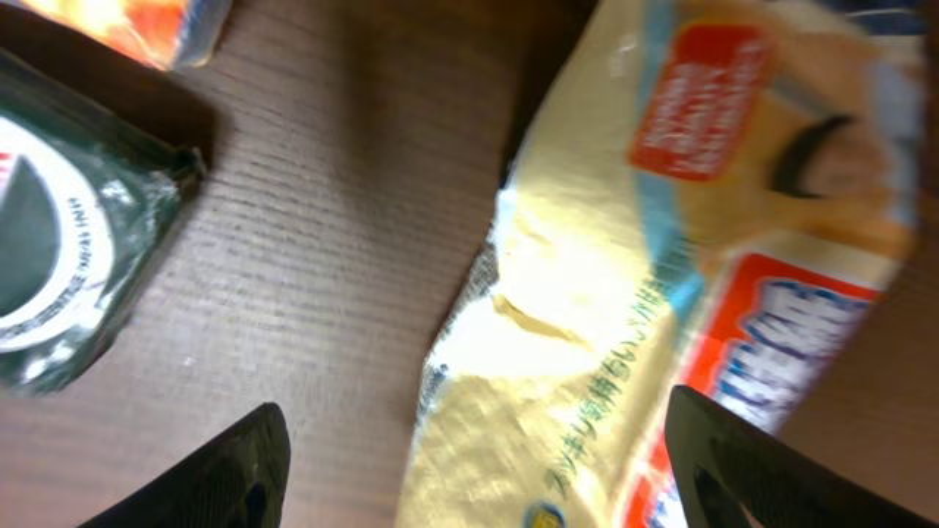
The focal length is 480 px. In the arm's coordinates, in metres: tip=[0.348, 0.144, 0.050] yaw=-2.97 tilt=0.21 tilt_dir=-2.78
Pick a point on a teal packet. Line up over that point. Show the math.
Teal packet: at (96, 181)
Spot straight below the gripper: (426, 299)
Error right in the picture ~ -0.070 m
Error up in the picture ~ 0.047 m
Picture right, in the arm's axes = (cos(yaw), sin(yaw)) = (cos(-2.97), sin(-2.97)) = (-0.985, -0.171)
Picture up, in the arm's axes = (-sin(yaw), cos(yaw)) = (0.171, -0.985)
Move = error right * picture right + error up * picture up = -0.070 * (-0.985, -0.171) + 0.047 * (0.171, -0.985) = (0.077, -0.034) m
Target = tip + move = (0.348, 0.144) + (0.077, -0.034) = (0.425, 0.110) m
Length of the move = sqrt(0.077**2 + (-0.034)**2) = 0.084 m
Lined up to begin with (within 0.02 m)? 0.084 >= 0.02, so no
